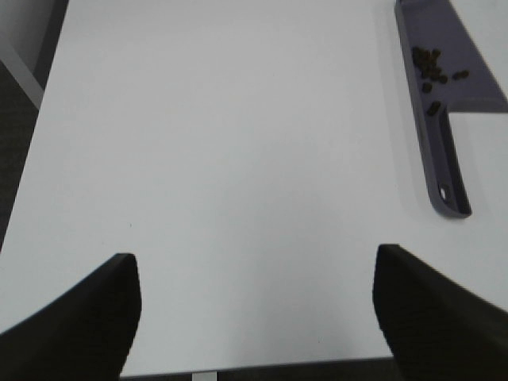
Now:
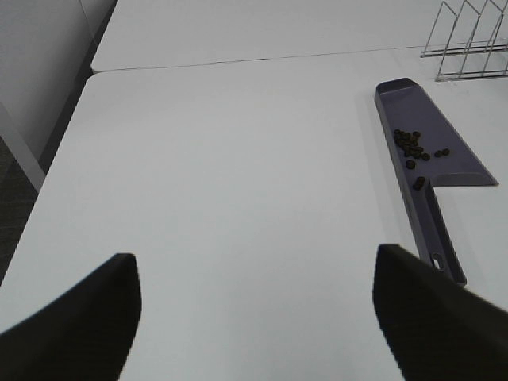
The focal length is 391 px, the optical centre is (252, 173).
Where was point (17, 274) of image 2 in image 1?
[28, 198]
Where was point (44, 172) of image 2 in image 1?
[40, 87]
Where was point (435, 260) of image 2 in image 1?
[442, 190]
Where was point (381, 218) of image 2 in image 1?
[392, 146]
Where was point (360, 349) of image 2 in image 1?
[363, 273]
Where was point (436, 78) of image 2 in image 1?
out of view
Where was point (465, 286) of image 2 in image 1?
[469, 218]
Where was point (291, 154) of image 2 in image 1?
[302, 74]
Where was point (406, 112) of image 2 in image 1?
[427, 26]
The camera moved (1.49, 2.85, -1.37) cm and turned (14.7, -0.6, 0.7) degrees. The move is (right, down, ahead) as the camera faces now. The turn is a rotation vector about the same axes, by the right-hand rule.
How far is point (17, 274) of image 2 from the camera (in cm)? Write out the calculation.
Match in image 1: (28, 198)
Lens distortion: small
Without the rotation = (28, 198) rotated by (-14.7, 0.6, -0.7) degrees = (23, 305)
Disparity in y = 305 - 274 = 31 px
Pixels from centre = 305 - 173 = 132 px
Depth = (focal length × move down - pixels from centre × move ahead) / disparity = (391 × 2.85 - 132 × (-1.37)) / 31 = (1114.35 - (-180.84)) / 31 = 1295.19 / 31 = 41.8 cm
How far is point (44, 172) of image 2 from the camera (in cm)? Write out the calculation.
Match in image 1: (40, 87)
Lens distortion: small
Without the rotation = (40, 87) rotated by (-14.7, 0.6, -0.7) degrees = (49, 191)
Disparity in y = 191 - 172 = 19 px
Pixels from centre = 191 - 173 = 18 px
Depth = (focal length × move down - pixels from centre × move ahead) / disparity = (391 × 2.85 - 18 × (-1.37)) / 19 = (1114.35 - (-24.66)) / 19 = 1139.01 / 19 = 59.9 cm
